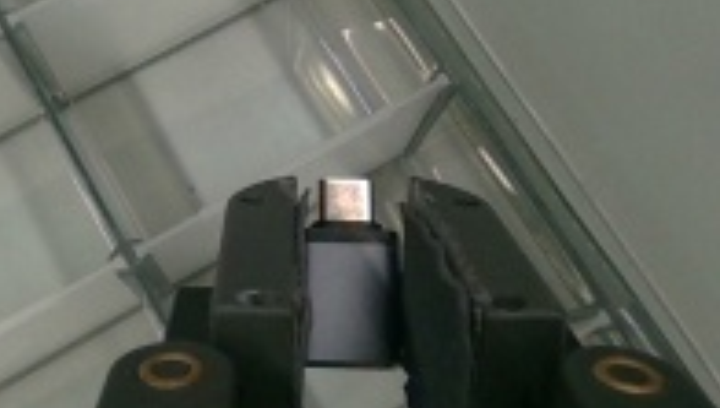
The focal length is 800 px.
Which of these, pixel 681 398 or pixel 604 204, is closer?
pixel 681 398

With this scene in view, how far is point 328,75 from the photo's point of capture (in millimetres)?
182

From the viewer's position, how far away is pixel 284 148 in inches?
6.96

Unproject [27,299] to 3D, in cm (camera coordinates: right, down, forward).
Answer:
(-6.9, 2.0, 16.0)

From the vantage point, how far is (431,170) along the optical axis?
179mm

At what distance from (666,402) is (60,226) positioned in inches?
5.17

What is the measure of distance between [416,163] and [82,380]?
0.277ft

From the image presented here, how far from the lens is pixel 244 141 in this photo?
0.576 feet

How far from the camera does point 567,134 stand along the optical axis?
185 millimetres

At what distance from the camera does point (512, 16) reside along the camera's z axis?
0.190m

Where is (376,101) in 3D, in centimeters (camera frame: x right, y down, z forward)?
(0.3, -2.3, 18.2)

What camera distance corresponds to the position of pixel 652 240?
7.15 inches

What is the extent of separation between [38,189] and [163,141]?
1.13 inches

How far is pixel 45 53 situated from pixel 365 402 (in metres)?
0.094

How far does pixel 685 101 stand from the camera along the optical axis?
0.192 meters

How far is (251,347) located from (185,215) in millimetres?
105

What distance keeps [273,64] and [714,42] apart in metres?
0.104

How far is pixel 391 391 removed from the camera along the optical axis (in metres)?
0.167

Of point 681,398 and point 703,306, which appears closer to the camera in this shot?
point 681,398

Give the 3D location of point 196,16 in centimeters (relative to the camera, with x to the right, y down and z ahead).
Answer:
(-3.6, -4.1, 17.0)
